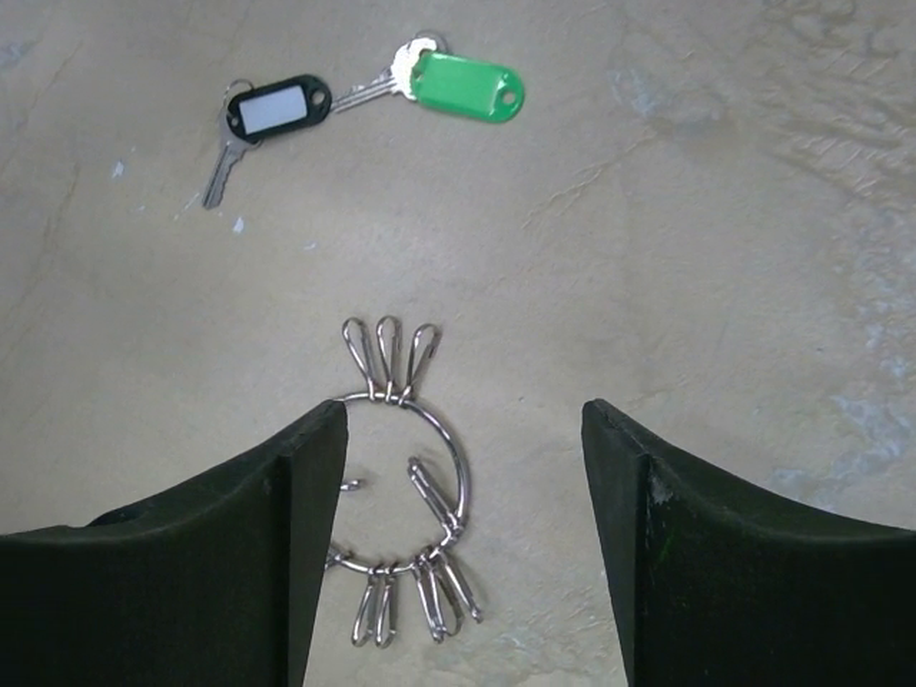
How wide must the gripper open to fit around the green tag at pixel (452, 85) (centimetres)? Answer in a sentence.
Side to side, the width of the green tag at pixel (452, 85) is about 2.2 cm.
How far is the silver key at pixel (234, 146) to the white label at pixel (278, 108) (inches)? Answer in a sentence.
The silver key at pixel (234, 146) and the white label at pixel (278, 108) sit about 1.1 in from each other.
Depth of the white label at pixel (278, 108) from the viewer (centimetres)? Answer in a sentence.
In camera coordinates, the white label at pixel (278, 108) has a depth of 24.9 cm.
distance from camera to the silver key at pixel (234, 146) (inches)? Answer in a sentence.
The estimated depth of the silver key at pixel (234, 146) from the camera is 10.1 in.
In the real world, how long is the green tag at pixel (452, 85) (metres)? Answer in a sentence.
Measured along its longest side, the green tag at pixel (452, 85) is about 0.048 m.
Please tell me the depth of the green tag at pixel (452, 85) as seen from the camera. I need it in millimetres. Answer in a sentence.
The range from the camera to the green tag at pixel (452, 85) is 234 mm.
